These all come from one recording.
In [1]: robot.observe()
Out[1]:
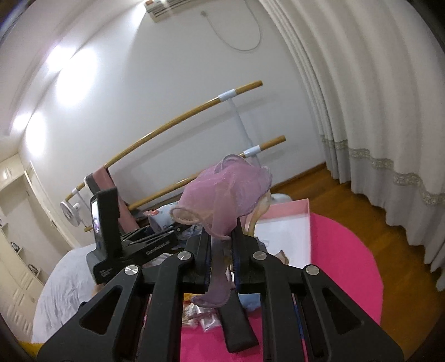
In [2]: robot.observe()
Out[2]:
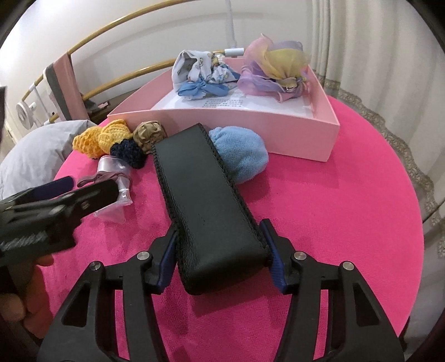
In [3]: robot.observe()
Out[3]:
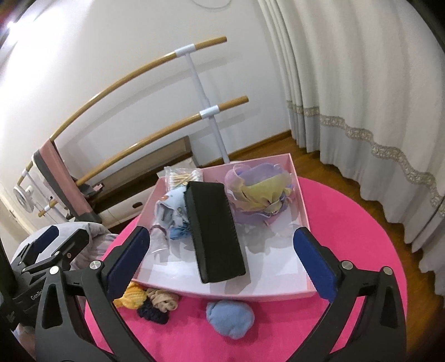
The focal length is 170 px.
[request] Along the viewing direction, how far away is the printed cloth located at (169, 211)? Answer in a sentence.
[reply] The z-distance from the camera to the printed cloth located at (169, 211) is 24.9 cm.
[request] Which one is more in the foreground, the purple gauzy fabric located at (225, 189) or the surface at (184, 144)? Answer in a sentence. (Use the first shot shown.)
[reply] Between the purple gauzy fabric located at (225, 189) and the surface at (184, 144), the lens is nearest to the purple gauzy fabric located at (225, 189).
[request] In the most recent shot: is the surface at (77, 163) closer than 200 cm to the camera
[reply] yes
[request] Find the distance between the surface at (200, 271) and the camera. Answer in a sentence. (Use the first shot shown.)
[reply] Along the camera's viewing axis, the surface at (200, 271) is 7.2 cm out.
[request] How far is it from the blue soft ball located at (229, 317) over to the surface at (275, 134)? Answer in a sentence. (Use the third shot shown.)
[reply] distance from the blue soft ball located at (229, 317) to the surface at (275, 134) is roughly 186.5 cm
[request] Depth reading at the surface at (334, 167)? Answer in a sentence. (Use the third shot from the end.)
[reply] The distance between the lens and the surface at (334, 167) is 134.0 cm.
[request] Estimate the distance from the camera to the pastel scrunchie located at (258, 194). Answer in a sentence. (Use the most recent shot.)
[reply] The pastel scrunchie located at (258, 194) appears at a camera distance of 21.6 cm.
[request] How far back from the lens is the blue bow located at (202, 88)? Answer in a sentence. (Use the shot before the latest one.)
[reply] The blue bow located at (202, 88) has a depth from the camera of 23.3 cm.
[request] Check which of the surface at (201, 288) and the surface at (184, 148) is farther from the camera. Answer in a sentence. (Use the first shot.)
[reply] Measured from the camera, the farther of the surface at (201, 288) and the surface at (184, 148) is the surface at (184, 148).
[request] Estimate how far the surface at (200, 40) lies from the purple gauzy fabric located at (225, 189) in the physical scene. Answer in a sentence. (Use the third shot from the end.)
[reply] From the purple gauzy fabric located at (225, 189) to the surface at (200, 40) it is 177.2 cm.
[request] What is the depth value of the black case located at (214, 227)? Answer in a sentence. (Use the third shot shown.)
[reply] As far as I can tell, the black case located at (214, 227) is 20.9 cm from the camera.
